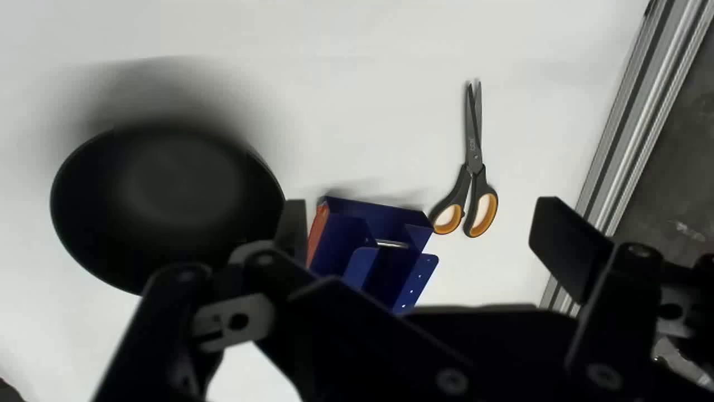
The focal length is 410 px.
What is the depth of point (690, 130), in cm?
48.4
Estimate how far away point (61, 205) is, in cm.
30.6
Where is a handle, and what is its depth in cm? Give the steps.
Location: (449, 205)
Edge pixels: (435, 232), (471, 179)
Apparent size = sqrt((471 - 435)**2 + (232 - 179)**2) = 64 px
Actual size ~ 7.8 cm
Distance = focal length * actual size / apparent size = 410 * 7.8 / 64 = 50.0 cm
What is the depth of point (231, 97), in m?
0.372
